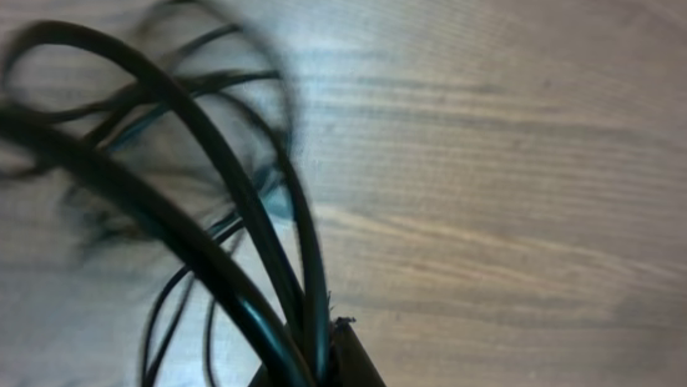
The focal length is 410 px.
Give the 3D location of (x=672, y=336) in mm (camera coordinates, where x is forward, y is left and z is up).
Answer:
(475, -375, -163)

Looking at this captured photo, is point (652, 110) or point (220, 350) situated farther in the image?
point (652, 110)

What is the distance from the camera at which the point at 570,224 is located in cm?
39.1

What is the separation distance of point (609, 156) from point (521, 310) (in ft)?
0.54

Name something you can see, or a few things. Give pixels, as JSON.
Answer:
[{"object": "cables", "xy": [297, 333]}]

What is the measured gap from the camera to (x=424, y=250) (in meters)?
0.35

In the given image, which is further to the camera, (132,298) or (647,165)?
(647,165)

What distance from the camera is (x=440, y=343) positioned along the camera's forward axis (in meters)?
0.38

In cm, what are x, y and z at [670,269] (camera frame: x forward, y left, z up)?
(44.7, -35.0, -8.1)

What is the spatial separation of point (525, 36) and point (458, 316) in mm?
247

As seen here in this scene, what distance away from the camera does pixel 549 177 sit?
37.1 cm

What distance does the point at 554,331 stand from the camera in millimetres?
419

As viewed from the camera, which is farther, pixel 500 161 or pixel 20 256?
pixel 500 161

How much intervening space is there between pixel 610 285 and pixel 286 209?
1.148ft

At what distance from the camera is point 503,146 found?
0.35 meters

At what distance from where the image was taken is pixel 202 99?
0.27 m

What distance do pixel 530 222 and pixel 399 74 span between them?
0.19m

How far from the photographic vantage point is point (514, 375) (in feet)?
1.37
